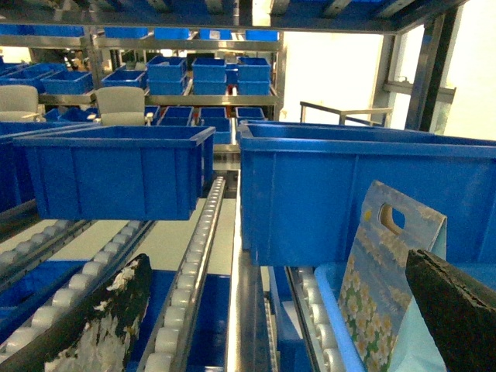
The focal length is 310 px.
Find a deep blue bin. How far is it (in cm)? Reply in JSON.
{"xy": [91, 173], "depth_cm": 61.1}
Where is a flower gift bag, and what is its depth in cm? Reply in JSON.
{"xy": [388, 331], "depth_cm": 25.4}
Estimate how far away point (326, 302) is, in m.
0.331
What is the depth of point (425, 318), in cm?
9.3
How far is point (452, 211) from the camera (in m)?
0.408
